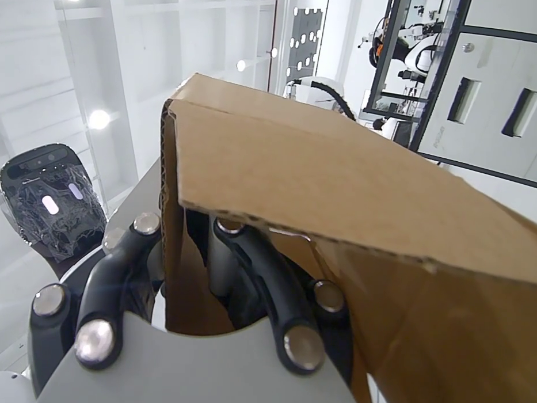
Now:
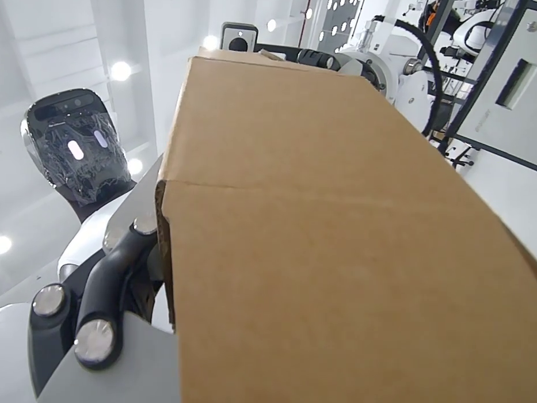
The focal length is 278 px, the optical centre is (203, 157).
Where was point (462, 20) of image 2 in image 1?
[411, 46]
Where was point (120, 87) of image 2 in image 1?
[99, 135]
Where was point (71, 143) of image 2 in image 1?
[45, 198]
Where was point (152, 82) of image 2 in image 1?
[131, 128]
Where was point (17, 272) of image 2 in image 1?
out of view
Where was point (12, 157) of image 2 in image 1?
out of view
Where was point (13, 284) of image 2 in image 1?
out of view
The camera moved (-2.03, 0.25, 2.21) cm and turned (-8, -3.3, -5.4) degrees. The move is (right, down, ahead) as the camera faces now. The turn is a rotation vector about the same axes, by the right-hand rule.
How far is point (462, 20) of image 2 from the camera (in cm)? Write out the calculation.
Match in image 1: (411, 46)
Lens distortion: too large to triangulate
Estimated depth: about 170.1 cm
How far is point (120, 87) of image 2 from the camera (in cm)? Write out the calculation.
Match in image 1: (99, 135)
Lens distortion: small
With the camera's turn undone = (99, 135) rotated by (8, 3.3, 5.4) degrees = (119, 87)
Disparity in x = 119 - 120 = -1 px, too small to triangulate
Estimated depth: about 433.1 cm
